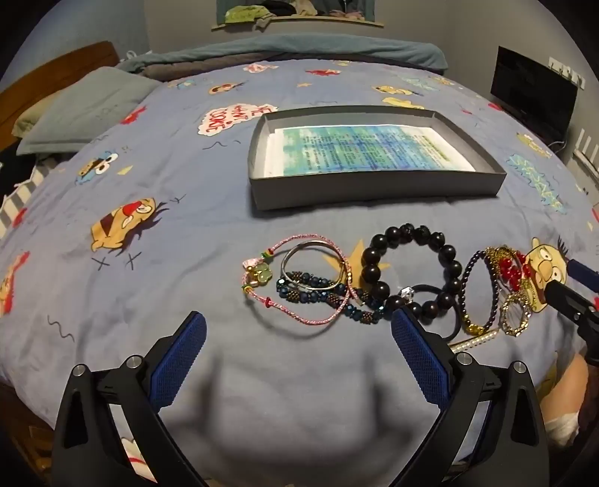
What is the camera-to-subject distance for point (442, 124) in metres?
0.287

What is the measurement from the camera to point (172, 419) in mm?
111

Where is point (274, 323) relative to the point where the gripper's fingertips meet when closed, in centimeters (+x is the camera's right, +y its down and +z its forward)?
(-1.7, 1.7, 2.1)

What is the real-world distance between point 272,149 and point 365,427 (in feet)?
1.036

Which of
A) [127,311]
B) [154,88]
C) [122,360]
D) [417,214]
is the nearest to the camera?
[122,360]

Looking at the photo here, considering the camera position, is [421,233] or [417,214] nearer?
[421,233]

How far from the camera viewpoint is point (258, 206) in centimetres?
20.7

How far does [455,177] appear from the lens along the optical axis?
18.5 cm

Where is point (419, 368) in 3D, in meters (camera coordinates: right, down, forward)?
(0.049, 0.049, 0.076)

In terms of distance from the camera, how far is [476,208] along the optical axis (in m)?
0.195

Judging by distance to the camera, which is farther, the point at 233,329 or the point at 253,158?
the point at 253,158

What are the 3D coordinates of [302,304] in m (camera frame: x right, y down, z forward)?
(0.002, 0.040, 0.159)

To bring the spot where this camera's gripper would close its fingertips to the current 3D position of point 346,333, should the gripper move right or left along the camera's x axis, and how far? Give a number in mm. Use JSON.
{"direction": "right", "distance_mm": 32}

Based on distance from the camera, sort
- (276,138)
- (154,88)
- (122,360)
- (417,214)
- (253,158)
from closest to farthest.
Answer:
1. (122,360)
2. (417,214)
3. (253,158)
4. (276,138)
5. (154,88)

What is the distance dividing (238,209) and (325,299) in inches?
4.87

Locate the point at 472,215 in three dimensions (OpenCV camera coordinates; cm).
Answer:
(18.1, -3.4, 19.0)

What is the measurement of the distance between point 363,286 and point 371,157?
176mm

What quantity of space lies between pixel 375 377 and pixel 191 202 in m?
0.239

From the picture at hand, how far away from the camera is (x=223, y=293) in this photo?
160 mm

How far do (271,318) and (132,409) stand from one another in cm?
11.6

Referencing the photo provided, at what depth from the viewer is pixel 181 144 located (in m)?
0.322

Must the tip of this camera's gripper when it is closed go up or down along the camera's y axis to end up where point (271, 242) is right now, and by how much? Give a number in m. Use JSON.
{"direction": "up", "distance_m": 0.039}

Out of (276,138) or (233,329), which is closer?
(233,329)

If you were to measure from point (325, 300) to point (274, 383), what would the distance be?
69 millimetres

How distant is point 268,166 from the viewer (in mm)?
261

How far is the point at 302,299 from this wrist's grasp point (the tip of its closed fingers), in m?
0.029

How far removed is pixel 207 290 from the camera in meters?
0.160
